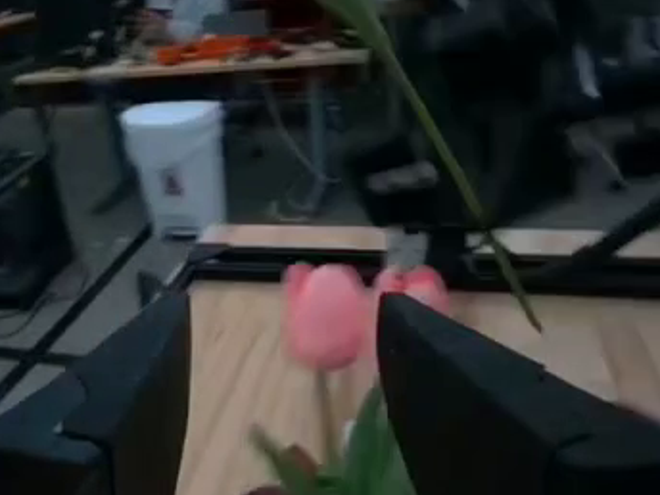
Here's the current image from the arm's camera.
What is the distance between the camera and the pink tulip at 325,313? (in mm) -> 264 mm
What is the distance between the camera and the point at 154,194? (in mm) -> 2863 mm
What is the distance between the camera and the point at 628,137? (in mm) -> 349 mm
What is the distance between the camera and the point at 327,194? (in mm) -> 3218 mm
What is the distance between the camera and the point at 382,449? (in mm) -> 286 mm
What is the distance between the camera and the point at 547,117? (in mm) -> 345 mm
